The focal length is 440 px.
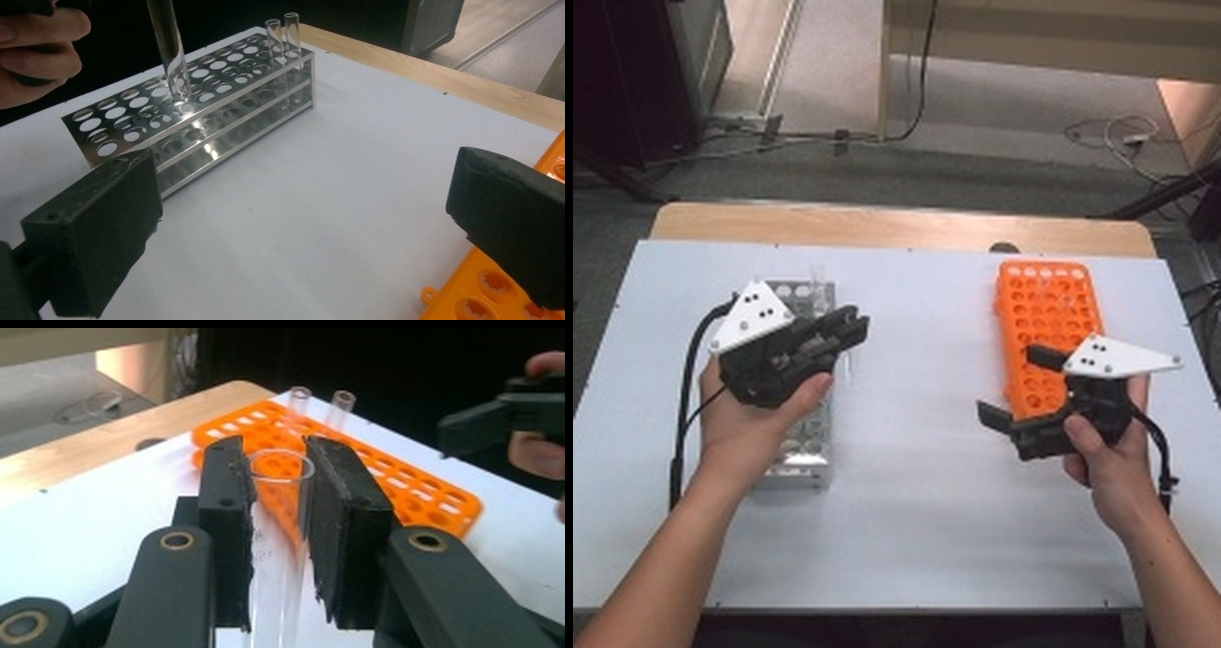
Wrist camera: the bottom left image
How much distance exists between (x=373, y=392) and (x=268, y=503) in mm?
1229

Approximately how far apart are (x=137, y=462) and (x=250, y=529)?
377 millimetres

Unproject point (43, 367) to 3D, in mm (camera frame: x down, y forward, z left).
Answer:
(-625, 2123, 1238)

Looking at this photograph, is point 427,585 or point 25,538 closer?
point 427,585

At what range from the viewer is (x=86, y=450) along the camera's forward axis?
1.545ft

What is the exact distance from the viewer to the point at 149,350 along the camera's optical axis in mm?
1838

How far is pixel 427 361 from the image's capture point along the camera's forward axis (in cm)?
113.4

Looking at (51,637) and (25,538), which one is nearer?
(51,637)

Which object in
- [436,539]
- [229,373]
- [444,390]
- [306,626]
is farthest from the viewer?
[229,373]

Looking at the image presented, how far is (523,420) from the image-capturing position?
25.4 cm

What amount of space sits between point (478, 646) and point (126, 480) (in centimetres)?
39.3

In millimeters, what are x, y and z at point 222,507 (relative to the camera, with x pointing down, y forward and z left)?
(4, 82, 12)

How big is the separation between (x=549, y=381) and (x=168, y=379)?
175.1 centimetres

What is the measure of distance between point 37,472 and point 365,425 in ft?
1.298

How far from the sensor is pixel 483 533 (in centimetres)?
44.1

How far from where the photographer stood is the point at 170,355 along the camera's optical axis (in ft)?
5.852

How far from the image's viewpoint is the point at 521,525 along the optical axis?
18.19 inches

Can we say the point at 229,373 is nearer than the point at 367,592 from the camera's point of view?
No

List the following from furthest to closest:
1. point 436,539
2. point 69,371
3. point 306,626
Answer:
point 69,371 → point 306,626 → point 436,539

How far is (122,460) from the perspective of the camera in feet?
1.422

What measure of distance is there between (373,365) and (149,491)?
977 millimetres

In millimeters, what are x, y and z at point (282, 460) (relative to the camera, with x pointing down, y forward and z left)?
(-7, 108, 0)

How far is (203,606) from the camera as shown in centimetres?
6.1
